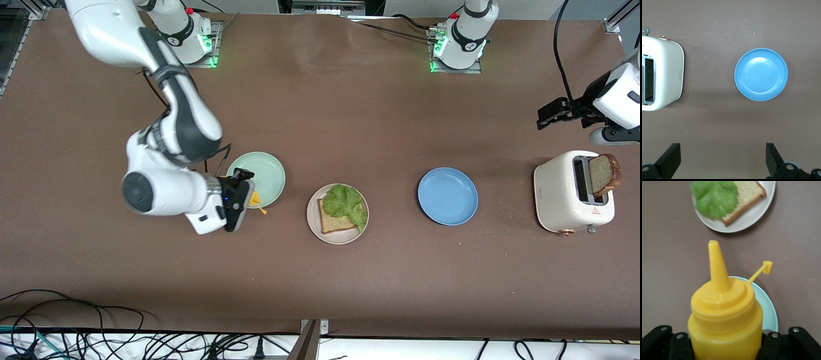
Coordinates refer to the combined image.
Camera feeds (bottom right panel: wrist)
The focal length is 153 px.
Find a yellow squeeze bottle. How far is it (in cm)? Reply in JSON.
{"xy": [723, 317], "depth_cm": 8.2}
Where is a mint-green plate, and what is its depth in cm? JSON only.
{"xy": [767, 308], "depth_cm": 32.7}
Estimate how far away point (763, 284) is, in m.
0.34
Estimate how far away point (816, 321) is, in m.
0.30
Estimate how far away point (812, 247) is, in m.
0.31
